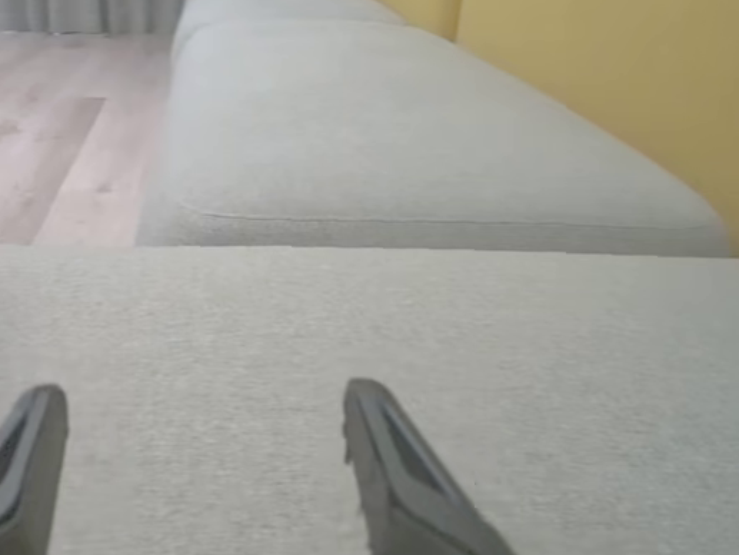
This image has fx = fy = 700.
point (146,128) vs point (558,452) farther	point (146,128)
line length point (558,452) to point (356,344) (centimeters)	10.6
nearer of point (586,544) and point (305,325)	point (586,544)
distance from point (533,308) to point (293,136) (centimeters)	40.9
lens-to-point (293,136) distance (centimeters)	75.1
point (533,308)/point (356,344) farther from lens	point (533,308)
